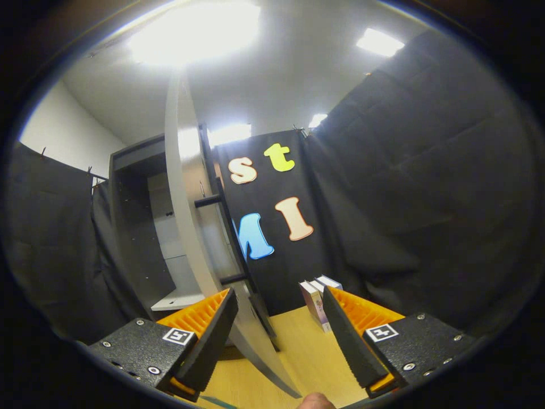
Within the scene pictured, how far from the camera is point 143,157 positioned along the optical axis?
0.556m

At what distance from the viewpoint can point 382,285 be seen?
775 mm

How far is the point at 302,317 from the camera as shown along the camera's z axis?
646 mm

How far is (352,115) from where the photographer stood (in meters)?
0.821

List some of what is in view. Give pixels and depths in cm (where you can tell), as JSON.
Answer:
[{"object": "pale shelf", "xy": [180, 298], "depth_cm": 49.7}, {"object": "cabinet door", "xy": [185, 216]}, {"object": "long black bar handle", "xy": [231, 238]}]

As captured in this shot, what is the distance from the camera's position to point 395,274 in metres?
0.699

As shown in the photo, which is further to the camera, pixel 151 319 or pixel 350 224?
pixel 350 224

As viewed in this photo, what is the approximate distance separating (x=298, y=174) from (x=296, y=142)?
301 millimetres

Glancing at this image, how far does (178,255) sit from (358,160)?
98.4cm

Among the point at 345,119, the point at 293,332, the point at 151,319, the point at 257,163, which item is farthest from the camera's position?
the point at 257,163

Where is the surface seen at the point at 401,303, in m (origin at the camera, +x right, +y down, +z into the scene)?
(0.632, 0.558, 0.627)

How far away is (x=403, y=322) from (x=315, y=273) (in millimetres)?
1015

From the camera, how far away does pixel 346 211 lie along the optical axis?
0.995 meters

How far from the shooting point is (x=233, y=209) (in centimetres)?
105.0

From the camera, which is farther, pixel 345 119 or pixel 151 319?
pixel 345 119

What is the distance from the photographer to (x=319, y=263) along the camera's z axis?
3.276 feet

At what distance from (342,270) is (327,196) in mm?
519

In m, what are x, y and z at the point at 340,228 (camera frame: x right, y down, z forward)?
(0.388, 0.153, 1.008)
